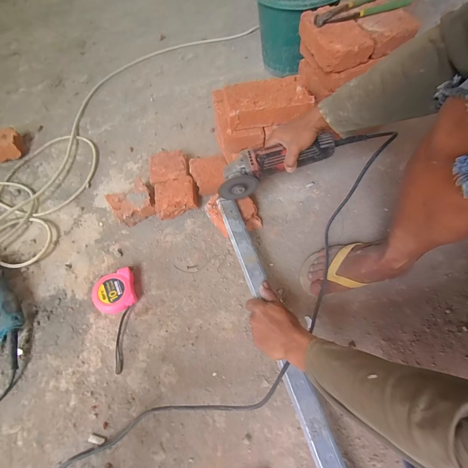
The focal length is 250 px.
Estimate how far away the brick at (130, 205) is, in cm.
66.9
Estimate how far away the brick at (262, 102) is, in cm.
59.3
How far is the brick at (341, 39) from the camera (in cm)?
62.5
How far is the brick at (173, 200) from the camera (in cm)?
66.8
